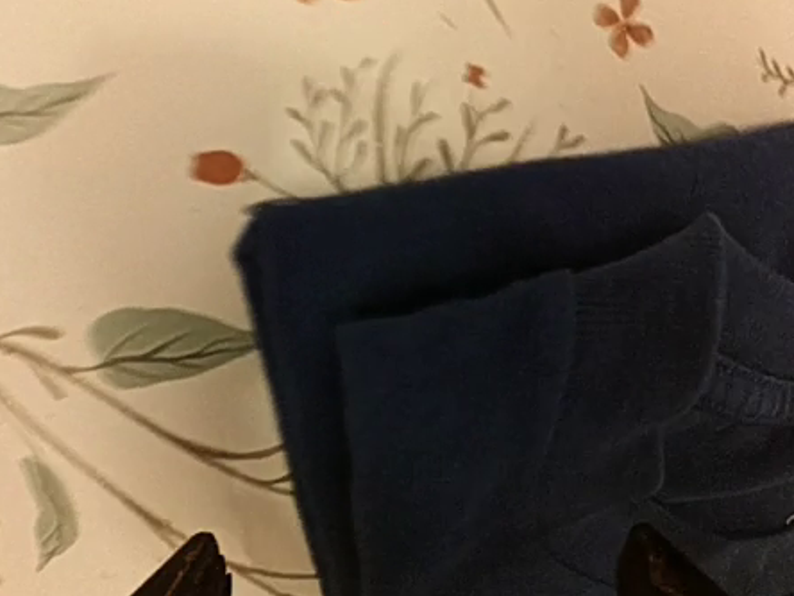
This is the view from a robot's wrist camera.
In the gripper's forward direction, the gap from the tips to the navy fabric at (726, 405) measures 1.3 cm.
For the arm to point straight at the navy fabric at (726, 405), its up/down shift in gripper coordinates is 2.1 cm up.
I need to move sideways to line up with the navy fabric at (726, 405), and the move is 5.4 cm right.
